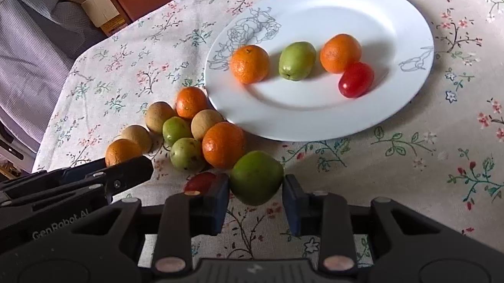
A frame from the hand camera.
Operator: If the orange seen at column 342, row 50 and the green fruit seen at column 256, row 176 swapped places, on which side of the orange seen at column 342, row 50 would the green fruit seen at column 256, row 176 then be in the image, left or right?
A) left
B) right
Robot: B)
Operator: If someone pokes the right side of the red cherry tomato seen at column 357, row 79 from the camera's perspective, does it slide farther or closer with respect to the green fruit seen at column 256, row 176?
A) farther
B) closer
Robot: B)
Operator: In standard image coordinates, is the x value of the orange seen at column 342, row 50 greater than half the image width?
A) yes
B) no
Robot: A)
